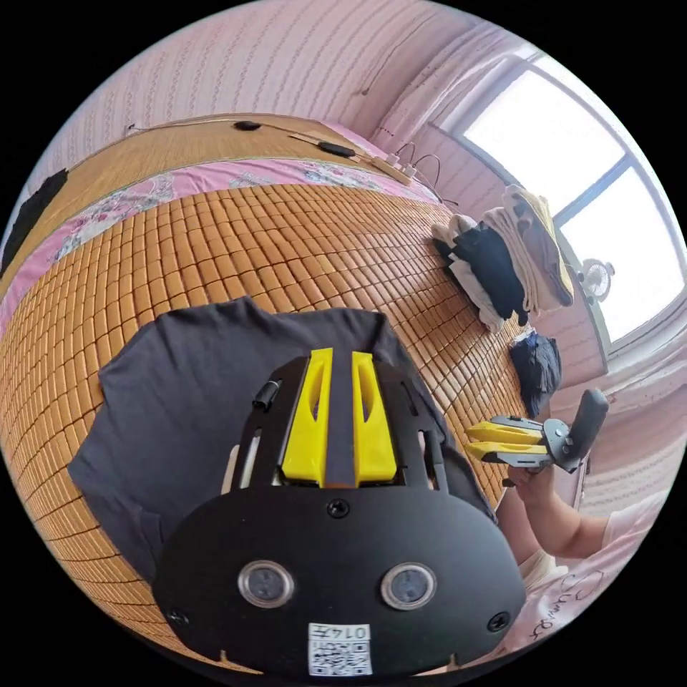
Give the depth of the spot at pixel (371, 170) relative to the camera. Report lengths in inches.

21.4 inches.

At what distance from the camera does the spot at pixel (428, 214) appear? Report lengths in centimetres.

56.5 centimetres.

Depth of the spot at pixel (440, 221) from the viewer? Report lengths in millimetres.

591 millimetres.

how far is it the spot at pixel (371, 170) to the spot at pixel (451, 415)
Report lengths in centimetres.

79.2 centimetres.

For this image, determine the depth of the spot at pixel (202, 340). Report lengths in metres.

0.174 metres.

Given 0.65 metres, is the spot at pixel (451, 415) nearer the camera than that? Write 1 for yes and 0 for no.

1

